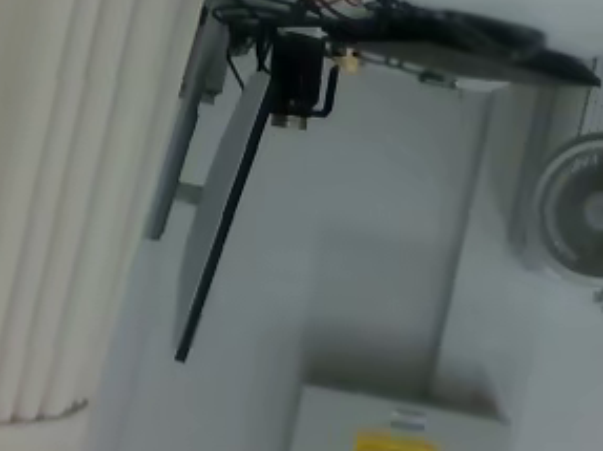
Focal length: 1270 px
Quick one: depth of pixel (x=333, y=1)? No need to be exact. Reply in plain English.
=> The distance from the camera to pixel (x=333, y=1) is 1.5 meters.
Quick one: depth of pixel (x=433, y=183)? No need to be exact. Reply in plain English.
=> The distance from the camera to pixel (x=433, y=183) is 2.5 meters.
Quick one: depth of pixel (x=555, y=393)? No need to be exact. Reply in plain English.
=> The distance from the camera to pixel (x=555, y=393) is 2.5 meters.
Quick one: depth of pixel (x=232, y=66)? No need to be exact. Reply in plain English.
=> The distance from the camera to pixel (x=232, y=66) is 1.9 meters.
Quick one: depth of pixel (x=517, y=391)? No need to be exact. Reply in plain English.
=> The distance from the camera to pixel (x=517, y=391) is 2.5 meters.
